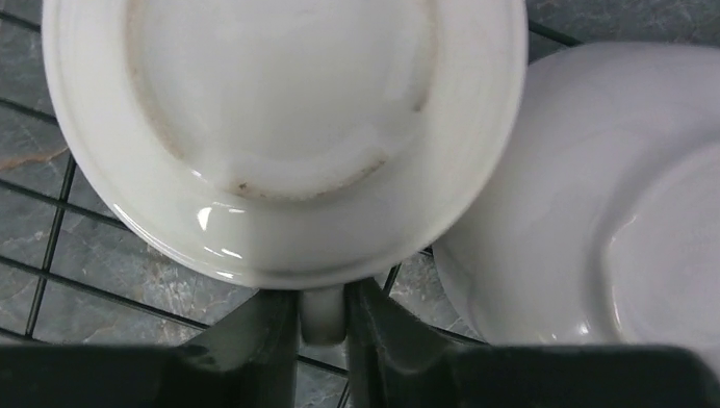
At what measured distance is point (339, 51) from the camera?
0.088 metres

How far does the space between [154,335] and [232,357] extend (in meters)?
0.128

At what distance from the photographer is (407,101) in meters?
0.093

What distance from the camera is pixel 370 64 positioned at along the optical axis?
0.090m

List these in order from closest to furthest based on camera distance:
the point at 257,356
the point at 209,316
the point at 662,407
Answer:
the point at 662,407, the point at 257,356, the point at 209,316

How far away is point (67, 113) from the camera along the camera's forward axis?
0.093m

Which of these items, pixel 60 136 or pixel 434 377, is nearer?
pixel 434 377

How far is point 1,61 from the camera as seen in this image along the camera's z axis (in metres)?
0.153

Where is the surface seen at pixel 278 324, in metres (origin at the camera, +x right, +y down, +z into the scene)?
(-0.016, 0.024, 0.088)

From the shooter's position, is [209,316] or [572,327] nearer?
[572,327]

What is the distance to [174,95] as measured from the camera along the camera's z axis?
0.294ft

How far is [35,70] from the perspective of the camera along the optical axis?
15.5cm

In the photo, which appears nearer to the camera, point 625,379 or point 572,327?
point 625,379

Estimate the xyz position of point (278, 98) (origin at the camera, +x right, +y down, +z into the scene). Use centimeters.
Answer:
(-1.6, -2.1, 8.9)

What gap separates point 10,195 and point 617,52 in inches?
8.11

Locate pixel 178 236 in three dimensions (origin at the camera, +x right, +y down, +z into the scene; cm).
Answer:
(-4.1, 0.7, 9.8)

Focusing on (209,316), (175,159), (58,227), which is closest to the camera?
(175,159)

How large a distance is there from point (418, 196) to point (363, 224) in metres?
0.013

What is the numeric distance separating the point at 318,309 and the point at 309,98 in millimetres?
51

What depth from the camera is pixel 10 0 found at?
5.92 inches

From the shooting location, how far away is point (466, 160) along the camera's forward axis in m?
0.098

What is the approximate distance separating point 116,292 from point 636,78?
0.184 m
